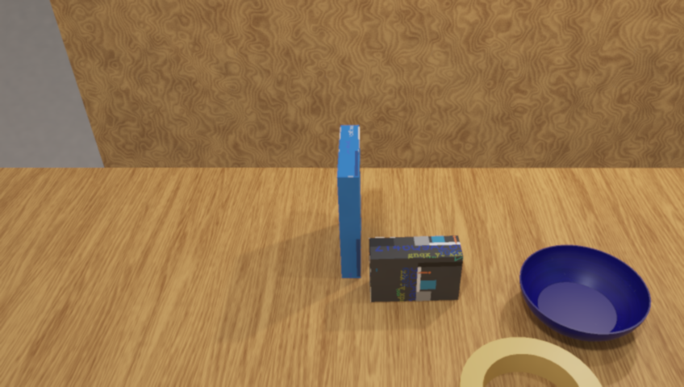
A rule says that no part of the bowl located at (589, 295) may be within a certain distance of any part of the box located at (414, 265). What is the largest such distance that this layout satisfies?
5.2 centimeters
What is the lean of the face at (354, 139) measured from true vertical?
88°
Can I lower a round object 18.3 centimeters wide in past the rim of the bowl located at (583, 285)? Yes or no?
no
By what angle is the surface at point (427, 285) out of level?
90°
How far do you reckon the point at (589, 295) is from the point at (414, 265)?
17.2 centimeters
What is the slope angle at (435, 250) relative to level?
0°
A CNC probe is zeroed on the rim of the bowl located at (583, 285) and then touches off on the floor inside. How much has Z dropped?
3.0 centimeters
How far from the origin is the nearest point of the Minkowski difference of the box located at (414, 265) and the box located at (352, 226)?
0.9 centimeters
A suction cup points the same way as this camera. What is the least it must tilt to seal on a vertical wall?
36°
